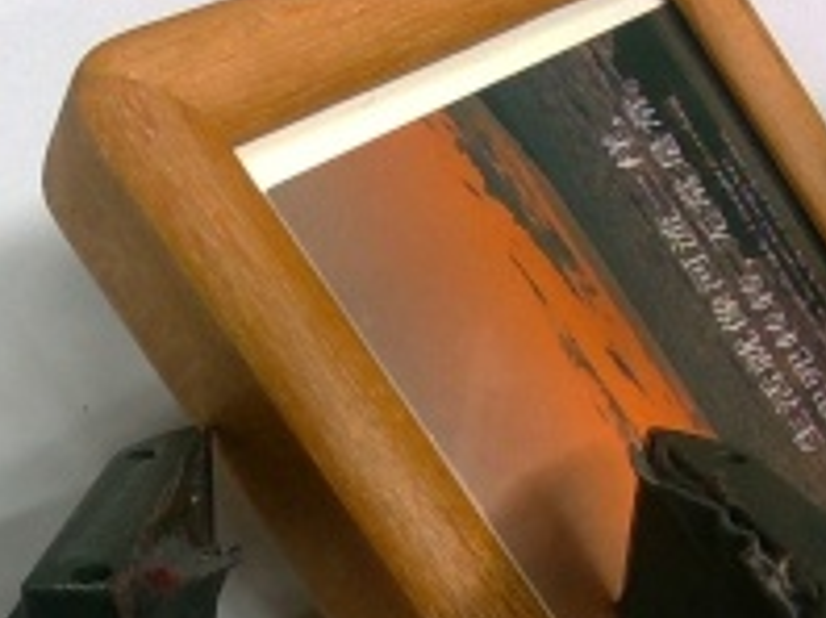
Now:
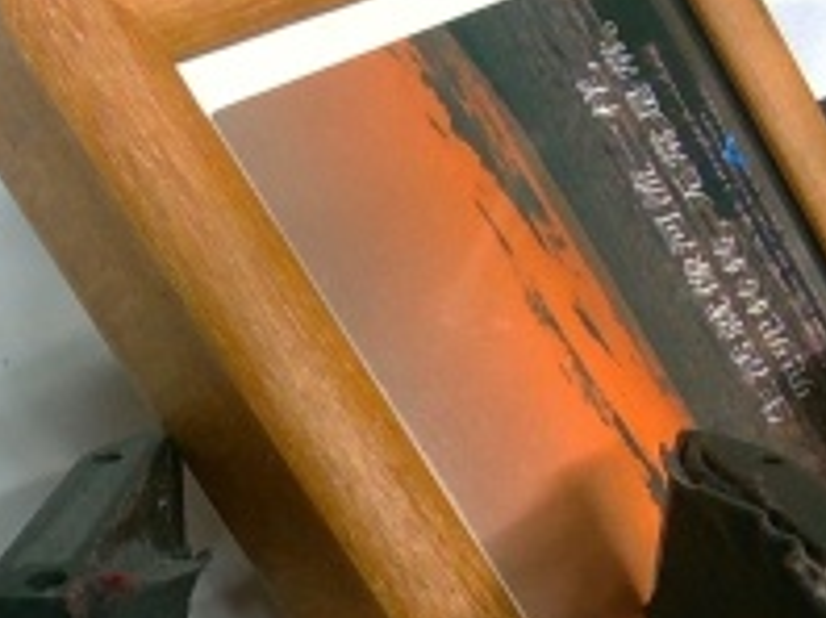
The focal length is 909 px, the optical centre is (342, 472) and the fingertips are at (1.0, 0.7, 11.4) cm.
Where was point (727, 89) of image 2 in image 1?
[749, 134]
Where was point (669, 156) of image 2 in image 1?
[694, 202]
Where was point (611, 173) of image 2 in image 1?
[638, 220]
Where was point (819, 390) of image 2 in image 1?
out of view
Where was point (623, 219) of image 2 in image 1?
[651, 263]
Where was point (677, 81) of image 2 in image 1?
[699, 130]
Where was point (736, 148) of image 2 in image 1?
[759, 189]
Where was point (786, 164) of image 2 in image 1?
[809, 202]
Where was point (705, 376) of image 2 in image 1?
[738, 410]
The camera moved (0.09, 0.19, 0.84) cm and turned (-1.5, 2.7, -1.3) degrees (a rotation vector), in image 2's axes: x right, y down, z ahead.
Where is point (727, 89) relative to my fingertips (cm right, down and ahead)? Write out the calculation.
In image 1: (749, 134)
Lens distortion: small
Without the rotation = (749, 134) rotated by (1.5, -2.7, 1.3) degrees = (710, 122)
Parallax in y = 122 - 89 = 33 px
Pixels from centre = 122 - 472 = -350 px
Depth = (focal length × move down - pixels from centre × move ahead) / parallax = (909 × 0.19 - (-350) × 0.84) / 33 = (172.71 - (-294)) / 33 = 466.71 / 33 = 14.1 cm
Right of the camera = (x - centre x) × depth / focal length = (727 - 342) × 14.1 / 909 = 6.0 cm
Down from the camera = (y - centre y) × depth / focal length = (89 - 472) × 14.1 / 909 = -5.9 cm
Offset = (right, down, depth) - fingertips = (6.0, -5.9, 14.1) - (1.0, 0.7, 11.4) = (5.0, -6.6, 2.7) cm
Between the fingers? no
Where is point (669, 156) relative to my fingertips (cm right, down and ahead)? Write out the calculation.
In image 1: (694, 202)
Lens distortion: small
Without the rotation = (694, 202) rotated by (1.5, -2.7, 1.3) degrees = (654, 188)
Parallax in y = 188 - 156 = 32 px
Pixels from centre = 188 - 472 = -284 px
Depth = (focal length × move down - pixels from centre × move ahead) / parallax = (909 × 0.19 - (-284) × 0.84) / 32 = (172.71 - (-238.56)) / 32 = 411.27 / 32 = 12.9 cm
Right of the camera = (x - centre x) × depth / focal length = (669 - 342) × 12.9 / 909 = 4.6 cm
Down from the camera = (y - centre y) × depth / focal length = (156 - 472) × 12.9 / 909 = -4.5 cm
Offset = (right, down, depth) - fingertips = (4.6, -4.5, 12.9) - (1.0, 0.7, 11.4) = (3.6, -5.2, 1.5) cm
Between the fingers? no
